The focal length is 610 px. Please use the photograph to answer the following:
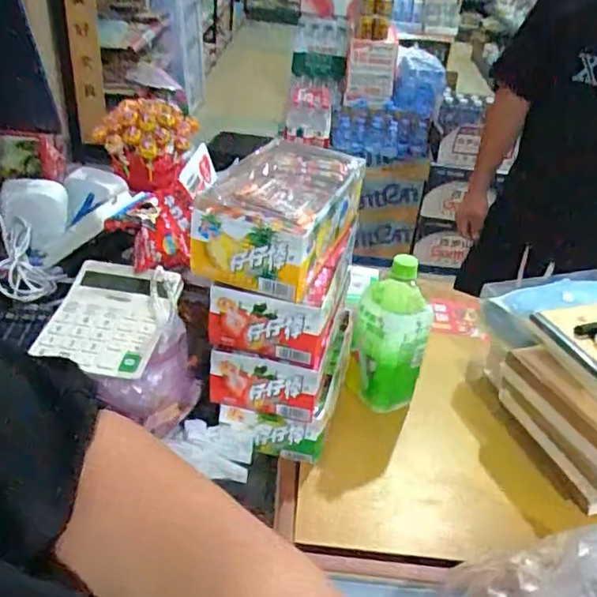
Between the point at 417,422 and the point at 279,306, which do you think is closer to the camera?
the point at 279,306

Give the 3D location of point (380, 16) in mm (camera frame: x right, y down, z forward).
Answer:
(298, -1028, 2213)

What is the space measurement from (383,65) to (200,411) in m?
1.847

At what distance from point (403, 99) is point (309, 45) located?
0.492 metres

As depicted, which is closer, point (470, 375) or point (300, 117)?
point (470, 375)

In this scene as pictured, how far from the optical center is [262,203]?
2.180ft

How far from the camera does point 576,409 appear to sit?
70.8 centimetres

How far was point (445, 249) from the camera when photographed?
8.255 feet

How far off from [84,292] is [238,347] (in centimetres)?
18.5

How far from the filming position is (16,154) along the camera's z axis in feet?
2.802

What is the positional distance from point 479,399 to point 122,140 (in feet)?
2.092

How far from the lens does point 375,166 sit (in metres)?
2.307

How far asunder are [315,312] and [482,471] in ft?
1.061

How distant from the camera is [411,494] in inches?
28.44

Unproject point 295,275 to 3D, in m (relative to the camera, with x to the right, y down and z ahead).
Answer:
(-0.003, -0.022, 0.601)

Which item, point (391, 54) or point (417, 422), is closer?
point (417, 422)

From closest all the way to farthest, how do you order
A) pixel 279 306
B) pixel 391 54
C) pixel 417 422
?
pixel 279 306 < pixel 417 422 < pixel 391 54

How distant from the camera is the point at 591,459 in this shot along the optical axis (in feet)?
2.241

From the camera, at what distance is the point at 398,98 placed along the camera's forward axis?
2.288 m

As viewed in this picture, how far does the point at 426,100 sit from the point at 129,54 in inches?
51.87

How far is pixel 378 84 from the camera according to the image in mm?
2260

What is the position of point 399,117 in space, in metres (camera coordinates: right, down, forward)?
(0.381, -0.686, 2.300)

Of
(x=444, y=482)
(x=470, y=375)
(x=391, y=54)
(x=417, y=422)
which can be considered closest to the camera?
(x=444, y=482)
